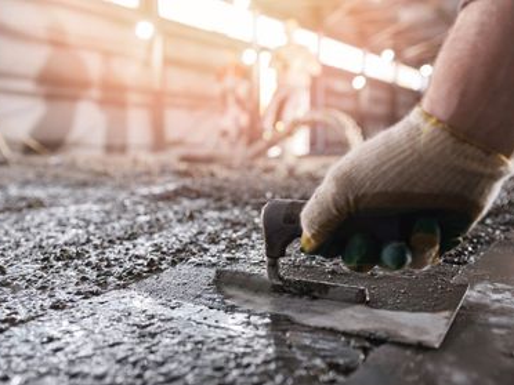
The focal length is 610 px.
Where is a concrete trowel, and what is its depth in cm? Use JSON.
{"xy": [344, 300], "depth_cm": 57.7}
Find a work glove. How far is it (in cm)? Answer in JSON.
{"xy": [401, 196], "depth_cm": 53.0}
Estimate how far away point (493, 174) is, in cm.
52.7
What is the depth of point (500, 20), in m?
0.52
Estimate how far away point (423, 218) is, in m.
0.54
